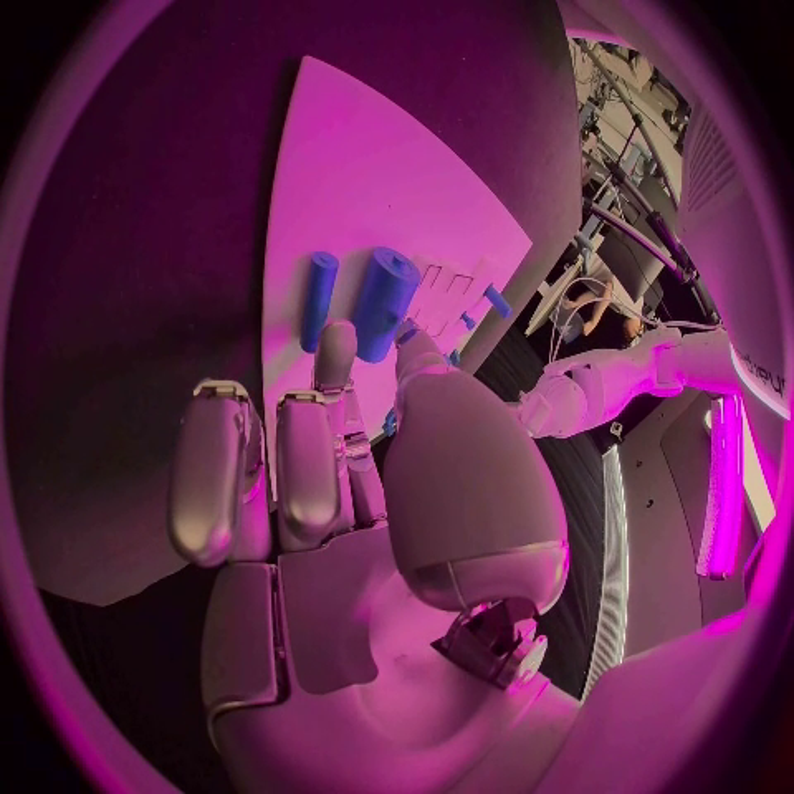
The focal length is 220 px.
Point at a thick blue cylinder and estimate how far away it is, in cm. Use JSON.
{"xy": [392, 280], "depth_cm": 11.6}
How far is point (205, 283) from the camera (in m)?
0.07
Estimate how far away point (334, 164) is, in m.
0.08
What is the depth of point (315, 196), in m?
0.08
